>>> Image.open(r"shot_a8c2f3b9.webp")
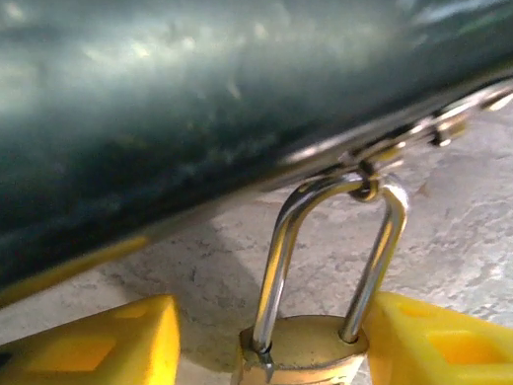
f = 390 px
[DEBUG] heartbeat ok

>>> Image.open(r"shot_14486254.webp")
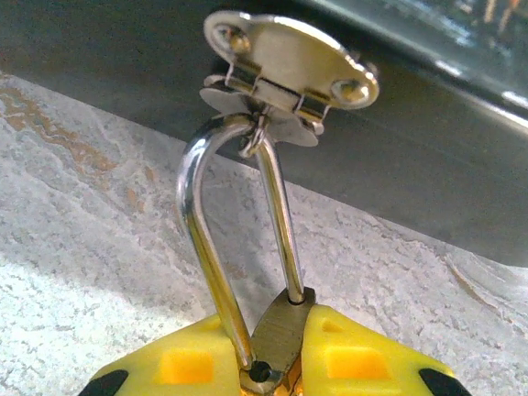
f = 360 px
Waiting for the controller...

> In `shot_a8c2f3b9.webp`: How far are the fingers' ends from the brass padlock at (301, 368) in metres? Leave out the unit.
0.014
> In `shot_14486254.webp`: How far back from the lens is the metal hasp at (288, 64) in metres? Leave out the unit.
0.052
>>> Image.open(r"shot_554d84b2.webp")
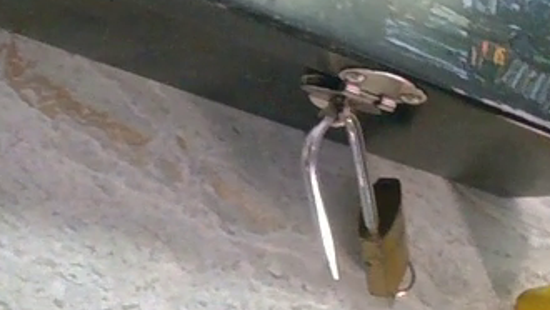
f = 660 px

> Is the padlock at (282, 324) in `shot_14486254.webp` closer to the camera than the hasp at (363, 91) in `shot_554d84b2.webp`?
yes
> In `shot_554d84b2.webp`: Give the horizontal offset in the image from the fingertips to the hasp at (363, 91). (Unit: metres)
right by 0.023
